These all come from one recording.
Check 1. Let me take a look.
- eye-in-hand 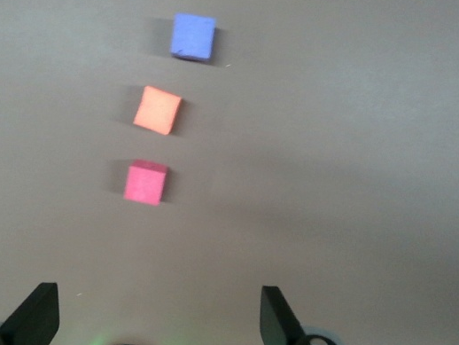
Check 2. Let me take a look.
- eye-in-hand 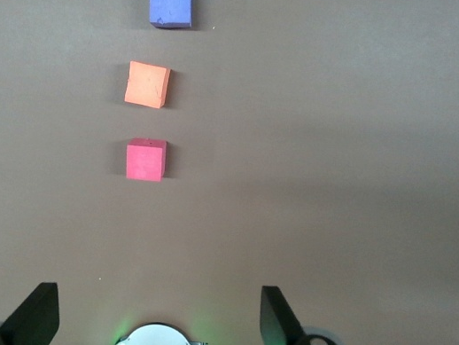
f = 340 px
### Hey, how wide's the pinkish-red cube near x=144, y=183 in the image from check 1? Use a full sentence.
To fit around the pinkish-red cube near x=144, y=183 in the image from check 1, the fingers should spread 6.4 cm.

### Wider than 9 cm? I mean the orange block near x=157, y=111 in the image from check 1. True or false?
False

